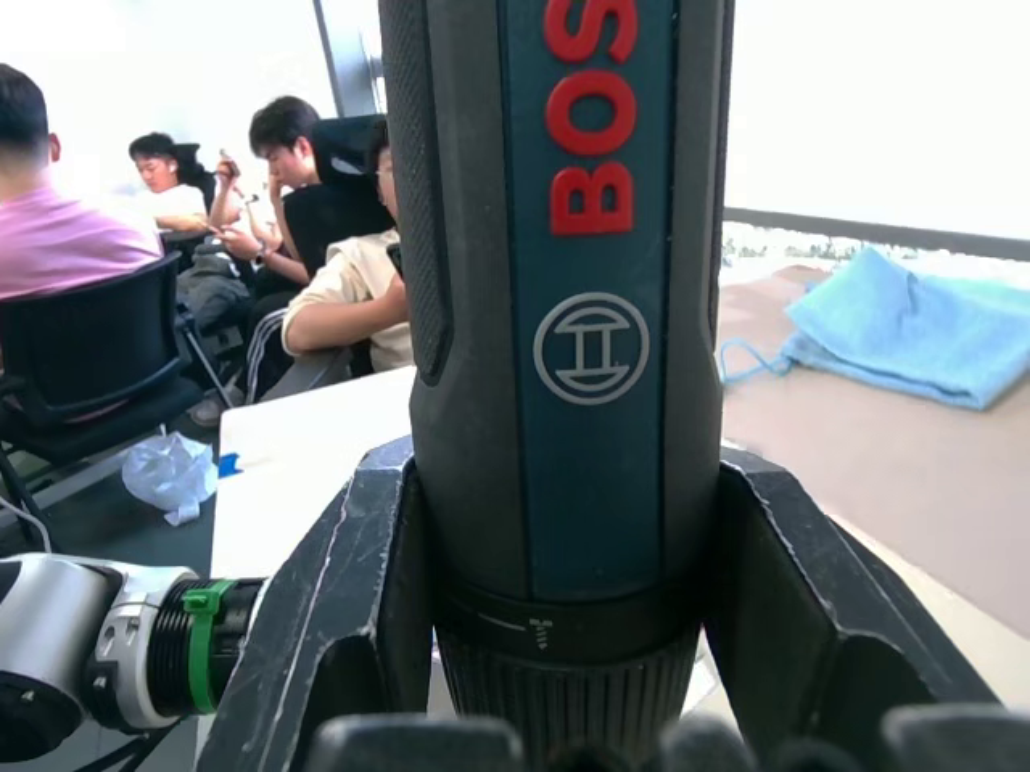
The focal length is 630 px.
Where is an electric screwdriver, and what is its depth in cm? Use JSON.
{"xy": [559, 124], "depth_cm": 5.7}
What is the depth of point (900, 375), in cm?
50.1
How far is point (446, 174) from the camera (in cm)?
6.1
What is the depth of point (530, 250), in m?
0.060
